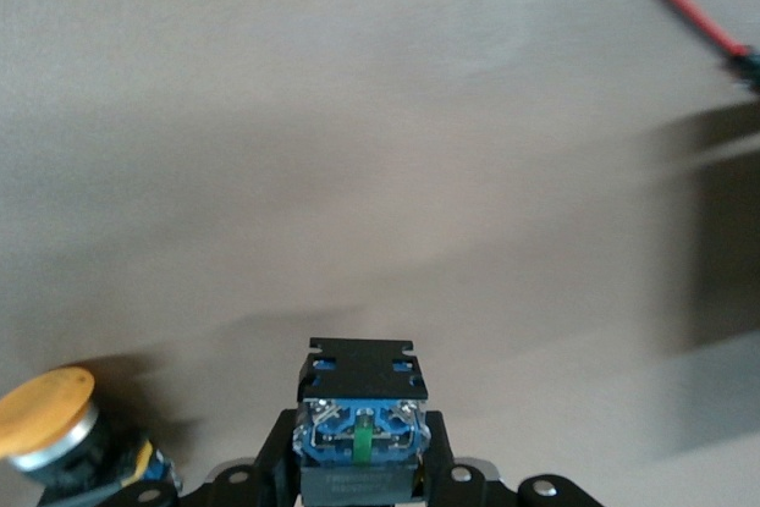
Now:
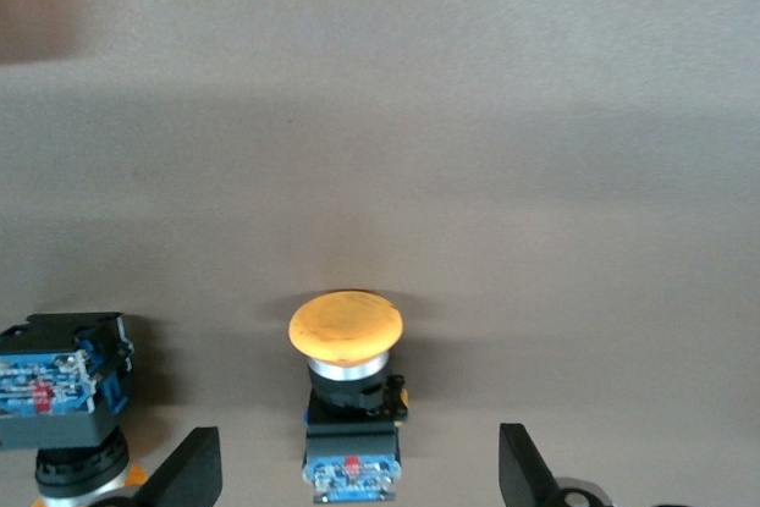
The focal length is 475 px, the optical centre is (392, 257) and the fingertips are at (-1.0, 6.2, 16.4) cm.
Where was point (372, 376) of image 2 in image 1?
[71, 451]
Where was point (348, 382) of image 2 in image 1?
[42, 466]
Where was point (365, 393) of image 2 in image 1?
[69, 469]
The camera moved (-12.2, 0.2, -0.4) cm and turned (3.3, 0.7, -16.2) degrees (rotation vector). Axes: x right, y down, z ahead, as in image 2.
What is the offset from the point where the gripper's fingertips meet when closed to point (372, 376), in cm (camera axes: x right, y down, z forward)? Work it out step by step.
Same point in image 1: (71, 451)
Lens distortion: small
With the camera's turn undone = (71, 451) rotated by (-3.3, -0.7, 16.2) degrees = (9, 383)
Disparity in x = 9 - 372 = -363 px
Pixels from centre = 9 - 392 = -383 px
Depth = (focal length * move right - pixels from centre * move ahead) / disparity = (475 * (-12.2) - (-383) * (-0.4)) / (-363) = (-5795 - 153.2) / (-363) = -5948.2 / (-363) = 16.4 cm
Right of the camera = (x - centre x) * depth / focal length = (372 - 392) * 16.4 / 475 = -0.7 cm
Down from the camera = (y - centre y) * depth / focal length = (376 - 257) * 16.4 / 475 = 4.1 cm
From the fingertips = (right, down, depth) - fingertips = (-0.7, 4.1, 16.4) - (-1.0, 6.2, 16.4) = (0.3, -2.1, 0.0) cm
Between the fingers? no
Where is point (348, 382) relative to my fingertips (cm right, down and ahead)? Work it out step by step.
Same point in image 1: (42, 466)
Lens distortion: small
With the camera's turn undone = (42, 466) rotated by (-3.3, -0.7, 16.2) degrees = (-25, 390)
Disparity in x = -25 - 348 = -373 px
Pixels from centre = -25 - 392 = -417 px
Depth = (focal length * move right - pixels from centre * move ahead) / disparity = (475 * (-12.2) - (-417) * (-0.4)) / (-373) = (-5795 - 166.8) / (-373) = -5961.8 / (-373) = 16.0 cm
Right of the camera = (x - centre x) * depth / focal length = (348 - 392) * 16.0 / 475 = -1.5 cm
Down from the camera = (y - centre y) * depth / focal length = (382 - 257) * 16.0 / 475 = 4.2 cm
From the fingertips = (right, down, depth) - fingertips = (-1.5, 4.2, 16.0) - (-1.0, 6.2, 16.4) = (-0.5, -2.0, -0.4) cm
Between the fingers? no
